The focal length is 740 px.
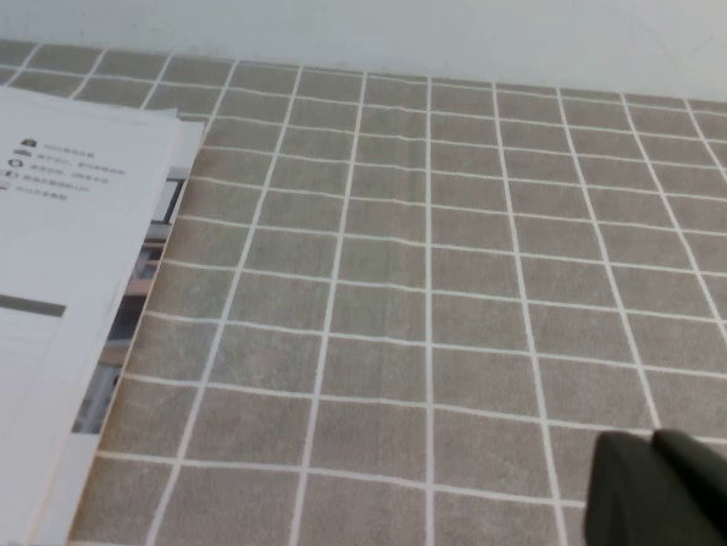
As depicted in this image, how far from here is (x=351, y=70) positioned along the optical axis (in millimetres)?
561

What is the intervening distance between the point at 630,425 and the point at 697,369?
0.180ft

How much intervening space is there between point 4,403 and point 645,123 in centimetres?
44.9

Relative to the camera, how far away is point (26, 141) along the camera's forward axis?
0.41m

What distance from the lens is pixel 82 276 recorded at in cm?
33.8

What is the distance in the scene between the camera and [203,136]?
0.47m

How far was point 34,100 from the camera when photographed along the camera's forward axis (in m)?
0.45

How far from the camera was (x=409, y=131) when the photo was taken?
0.50 meters

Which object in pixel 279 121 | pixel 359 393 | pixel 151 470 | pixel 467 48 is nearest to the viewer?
pixel 151 470

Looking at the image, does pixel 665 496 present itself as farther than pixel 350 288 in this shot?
No

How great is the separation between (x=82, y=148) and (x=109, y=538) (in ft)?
0.78

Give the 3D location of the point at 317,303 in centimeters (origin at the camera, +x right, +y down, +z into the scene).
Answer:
(-2.2, 1.5, 35.8)

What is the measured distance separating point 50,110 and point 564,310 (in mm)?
314

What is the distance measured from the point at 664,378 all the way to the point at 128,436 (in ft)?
0.77

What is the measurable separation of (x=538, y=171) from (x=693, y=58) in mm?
179

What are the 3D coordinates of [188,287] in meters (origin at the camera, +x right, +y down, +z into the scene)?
(-0.085, 0.007, 0.358)

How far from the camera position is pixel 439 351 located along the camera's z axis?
1.121ft

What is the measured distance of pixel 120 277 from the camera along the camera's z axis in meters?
0.34

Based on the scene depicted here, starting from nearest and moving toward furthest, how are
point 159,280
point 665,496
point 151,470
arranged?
1. point 665,496
2. point 151,470
3. point 159,280

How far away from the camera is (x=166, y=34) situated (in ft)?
1.82

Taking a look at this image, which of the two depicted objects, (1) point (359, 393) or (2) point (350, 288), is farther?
(2) point (350, 288)

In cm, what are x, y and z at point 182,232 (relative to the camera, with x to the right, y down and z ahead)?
(-9.6, -2.1, 39.1)

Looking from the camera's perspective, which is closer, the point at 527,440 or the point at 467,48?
the point at 527,440
